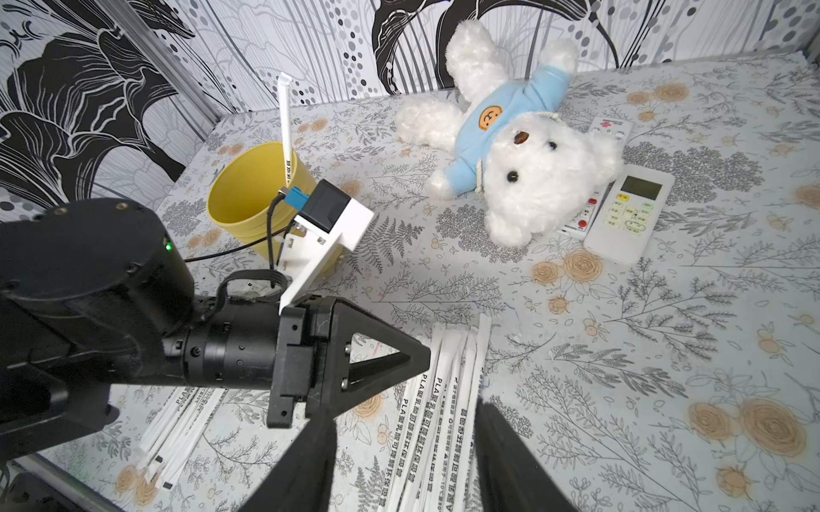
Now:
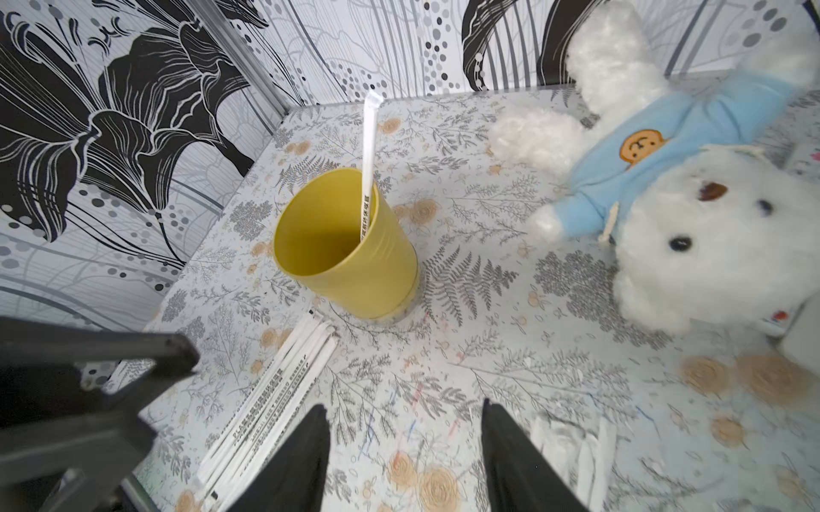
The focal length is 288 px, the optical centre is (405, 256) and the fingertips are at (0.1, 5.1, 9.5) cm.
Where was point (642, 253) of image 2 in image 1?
[495, 190]
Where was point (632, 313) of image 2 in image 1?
[496, 237]
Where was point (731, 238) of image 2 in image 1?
[536, 167]
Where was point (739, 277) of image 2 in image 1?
[543, 192]
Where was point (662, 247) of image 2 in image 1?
[503, 182]
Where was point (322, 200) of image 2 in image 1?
[252, 173]
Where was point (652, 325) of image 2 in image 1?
[509, 243]
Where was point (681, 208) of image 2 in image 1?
[507, 151]
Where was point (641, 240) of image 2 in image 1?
[493, 181]
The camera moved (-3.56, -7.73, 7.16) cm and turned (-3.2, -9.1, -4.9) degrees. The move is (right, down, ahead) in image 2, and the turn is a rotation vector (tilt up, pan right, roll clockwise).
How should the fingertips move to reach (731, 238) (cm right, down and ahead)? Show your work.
Same point in image 1: (536, 167)
Lens distortion: small
Without the rotation = (536, 167) rotated by (3.2, 9.1, 4.9) degrees = (608, 155)
Shift in x = 608 - 731 = -123 px
Pixels from centre = 608 - 405 = 203 px
Depth = (focal length × move right - pixels from centre × move ahead) / shift = (288 × (-3.56) - 203 × 7.16) / (-123) = (-1025.28 - 1453.48) / (-123) = -2478.76 / (-123) = 20.2 cm
Right of the camera = (x - centre x) × depth / focal length = (731 - 405) × 20.2 / 288 = 22.9 cm
Down from the camera = (y - centre y) × depth / focal length = (238 - 256) × 20.2 / 288 = -1.3 cm
Offset = (right, down, depth) - fingertips = (22.9, -1.3, 20.2) - (0.1, 5.1, 9.5) = (22.8, -6.4, 10.7) cm
Is that point where the fingertips would close? no
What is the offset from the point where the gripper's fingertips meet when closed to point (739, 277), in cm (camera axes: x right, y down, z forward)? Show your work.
Same point in image 1: (543, 192)
Lens distortion: small
Without the rotation = (543, 192) rotated by (3.2, 9.1, 4.9) degrees = (613, 183)
Shift in x = 613 - 739 = -126 px
Pixels from centre = 613 - 405 = 208 px
Depth = (focal length × move right - pixels from centre × move ahead) / shift = (288 × (-3.56) - 208 × 7.16) / (-126) = (-1025.28 - 1489.28) / (-126) = -2514.56 / (-126) = 20.0 cm
Right of the camera = (x - centre x) × depth / focal length = (739 - 405) × 20.0 / 288 = 23.2 cm
Down from the camera = (y - centre y) × depth / focal length = (277 - 256) × 20.0 / 288 = 1.5 cm
Offset = (right, down, depth) - fingertips = (23.2, 1.5, 20.0) - (0.1, 5.1, 9.5) = (23.1, -3.6, 10.5) cm
Is that point where the fingertips would close? no
